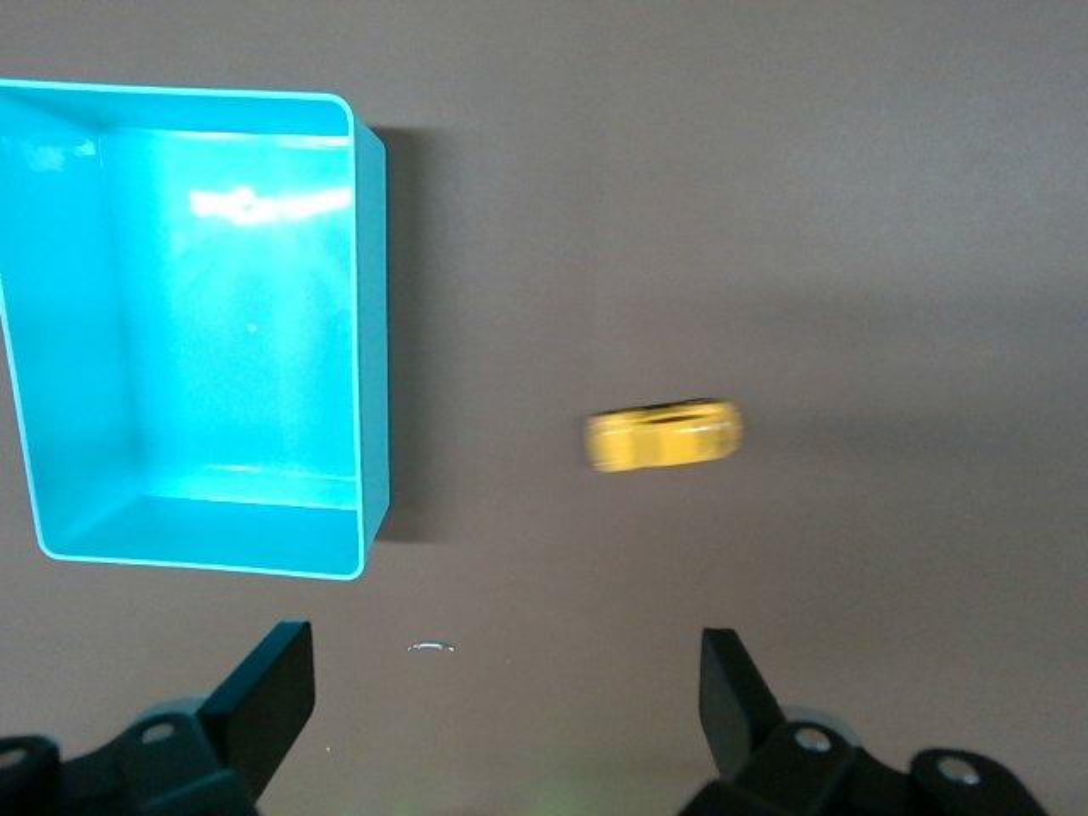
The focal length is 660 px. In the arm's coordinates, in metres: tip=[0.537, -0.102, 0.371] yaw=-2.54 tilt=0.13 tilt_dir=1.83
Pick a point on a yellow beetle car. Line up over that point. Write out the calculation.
Yellow beetle car: pixel (689, 432)
Where the gripper would land: (557, 392)
Error right in the picture ~ 0.103 m
Error up in the picture ~ -0.030 m
Picture right, in the arm's axes = (cos(yaw), sin(yaw)) = (cos(-2.54), sin(-2.54)) = (-0.824, -0.566)
Picture up, in the arm's axes = (-sin(yaw), cos(yaw)) = (0.566, -0.824)
Move = error right * picture right + error up * picture up = 0.103 * (-0.824, -0.566) + (-0.030) * (0.566, -0.824) = (-0.102, -0.034) m
Target = tip + move = (0.537, -0.102) + (-0.102, -0.034) = (0.435, -0.136) m
Distance to move = sqrt((-0.102)**2 + (-0.034)**2) = 0.108 m
Lined up before the move (within 0.02 m)? 0.108 >= 0.02, so no
